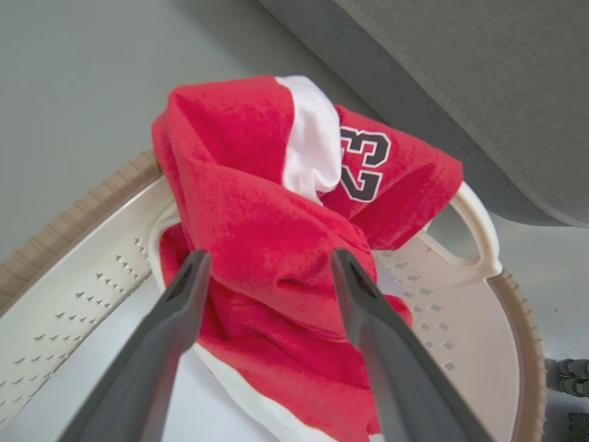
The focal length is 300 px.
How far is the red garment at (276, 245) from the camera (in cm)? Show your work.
True span ≈ 14.6 cm
Opposite edges: (236, 370), (325, 98)
Span in pixels = sqrt((325 - 236)^2 + (370 - 98)^2) = 286 px
Distance from the camera = focal length * true span / span in pixels = 300 * 14.6 / 286 = 15.3 cm
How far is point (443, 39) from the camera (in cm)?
21.0
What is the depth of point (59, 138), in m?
0.270
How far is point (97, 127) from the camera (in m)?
0.284
